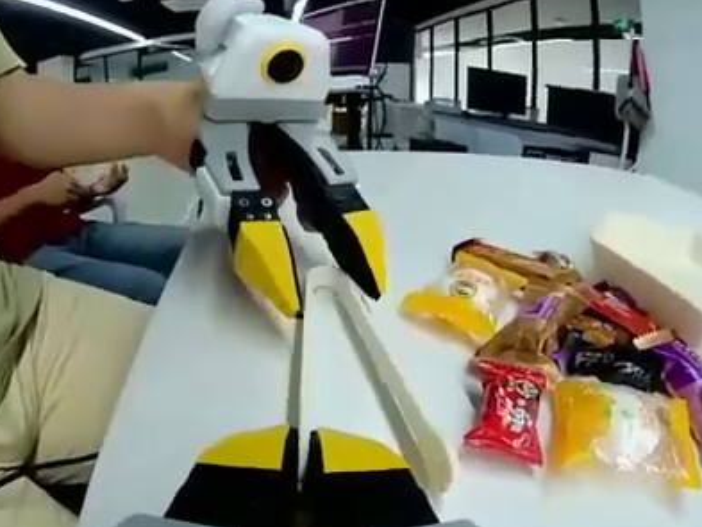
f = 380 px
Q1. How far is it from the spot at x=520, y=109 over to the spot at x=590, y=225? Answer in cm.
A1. 295.3

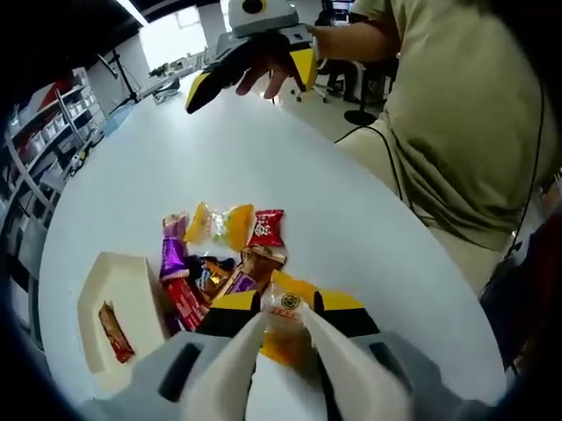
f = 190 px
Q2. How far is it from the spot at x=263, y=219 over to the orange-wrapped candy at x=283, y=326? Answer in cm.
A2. 10.1

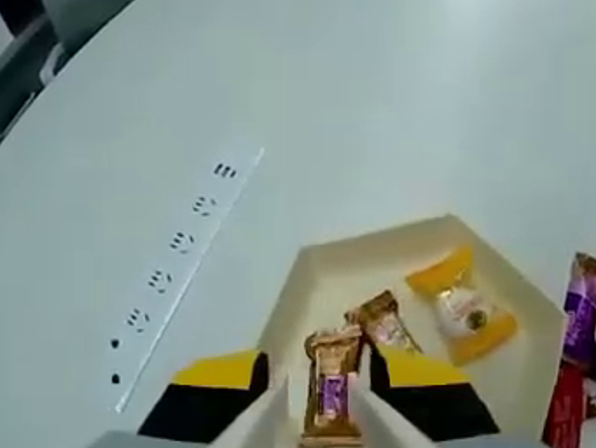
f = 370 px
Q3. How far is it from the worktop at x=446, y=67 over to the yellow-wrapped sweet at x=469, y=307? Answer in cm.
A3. 27.0

